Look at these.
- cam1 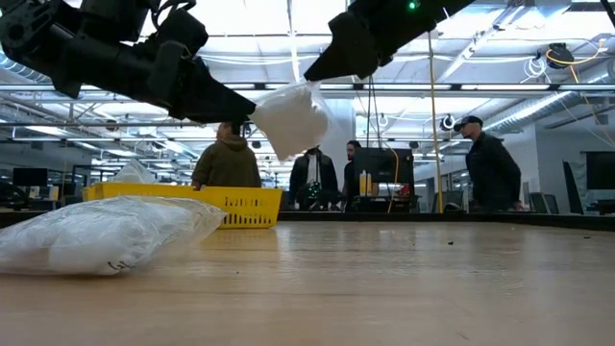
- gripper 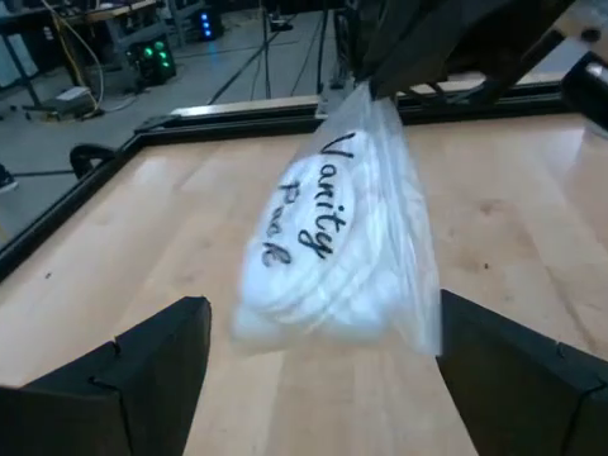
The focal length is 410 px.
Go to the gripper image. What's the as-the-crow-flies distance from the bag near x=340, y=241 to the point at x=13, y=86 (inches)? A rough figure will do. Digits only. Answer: 209
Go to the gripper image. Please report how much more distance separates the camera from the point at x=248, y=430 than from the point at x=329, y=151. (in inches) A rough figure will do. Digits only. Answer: 4
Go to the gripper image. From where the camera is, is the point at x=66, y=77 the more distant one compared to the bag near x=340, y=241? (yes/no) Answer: Yes
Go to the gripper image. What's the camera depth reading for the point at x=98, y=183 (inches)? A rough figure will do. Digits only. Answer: 21
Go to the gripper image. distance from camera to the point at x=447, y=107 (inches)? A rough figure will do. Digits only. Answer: 22
